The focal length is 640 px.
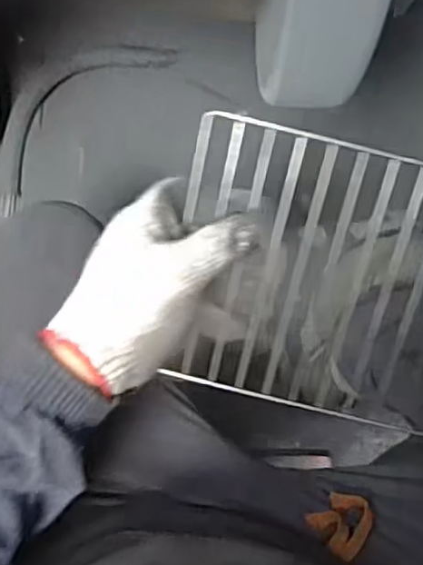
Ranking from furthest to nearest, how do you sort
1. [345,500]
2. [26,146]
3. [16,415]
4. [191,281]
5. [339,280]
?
1. [26,146]
2. [345,500]
3. [339,280]
4. [191,281]
5. [16,415]

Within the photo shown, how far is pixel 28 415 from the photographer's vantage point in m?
0.352

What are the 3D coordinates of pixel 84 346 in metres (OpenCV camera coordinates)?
(-0.072, 0.038, 0.367)

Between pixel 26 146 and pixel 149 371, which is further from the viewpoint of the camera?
pixel 26 146

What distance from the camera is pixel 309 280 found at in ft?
1.425

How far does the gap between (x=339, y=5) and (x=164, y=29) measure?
702 mm

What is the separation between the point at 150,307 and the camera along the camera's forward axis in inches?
14.89

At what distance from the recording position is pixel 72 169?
1.017 m

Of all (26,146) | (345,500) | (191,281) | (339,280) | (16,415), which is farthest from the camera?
(26,146)

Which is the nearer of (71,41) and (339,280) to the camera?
(339,280)

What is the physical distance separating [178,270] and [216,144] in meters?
0.090

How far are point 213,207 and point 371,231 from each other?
0.346 ft

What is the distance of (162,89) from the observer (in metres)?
1.016

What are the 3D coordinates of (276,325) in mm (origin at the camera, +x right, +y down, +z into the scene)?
(46, 31, 447)

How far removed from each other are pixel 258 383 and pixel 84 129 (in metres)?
0.673

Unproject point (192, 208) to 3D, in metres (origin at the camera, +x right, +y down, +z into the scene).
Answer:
(-0.012, -0.048, 0.431)

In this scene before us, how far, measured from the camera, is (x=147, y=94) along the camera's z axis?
3.329ft

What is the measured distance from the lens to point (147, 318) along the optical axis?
37.7 centimetres

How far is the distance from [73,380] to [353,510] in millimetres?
269

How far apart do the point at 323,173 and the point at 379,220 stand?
0.048m

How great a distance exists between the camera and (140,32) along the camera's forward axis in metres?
0.983

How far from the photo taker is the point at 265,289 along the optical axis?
44.1 cm
